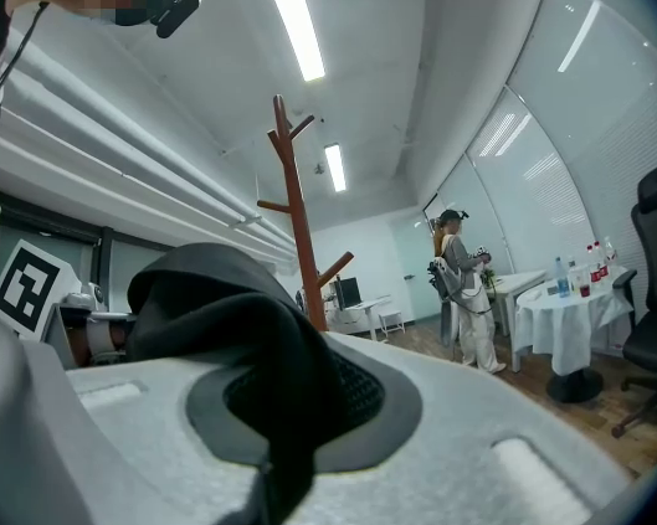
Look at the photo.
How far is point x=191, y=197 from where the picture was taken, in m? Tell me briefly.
Approximately 1.27 m.
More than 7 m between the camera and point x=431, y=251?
no
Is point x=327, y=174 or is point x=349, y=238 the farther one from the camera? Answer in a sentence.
Point x=349, y=238 is farther.
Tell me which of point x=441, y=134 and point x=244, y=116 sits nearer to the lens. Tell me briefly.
Point x=244, y=116, by the look of it.
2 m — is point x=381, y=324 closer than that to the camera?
no
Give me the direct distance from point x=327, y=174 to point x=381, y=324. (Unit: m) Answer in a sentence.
My estimate is 3.47 m.
